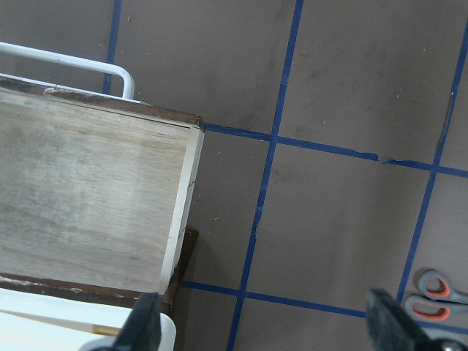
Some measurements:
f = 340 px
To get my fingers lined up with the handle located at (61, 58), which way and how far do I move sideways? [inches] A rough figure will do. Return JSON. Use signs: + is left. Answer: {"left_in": 7}
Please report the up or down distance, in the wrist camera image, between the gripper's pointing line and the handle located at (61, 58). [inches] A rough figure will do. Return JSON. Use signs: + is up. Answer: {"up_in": 6}
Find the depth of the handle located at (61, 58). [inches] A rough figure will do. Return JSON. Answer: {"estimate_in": 13}
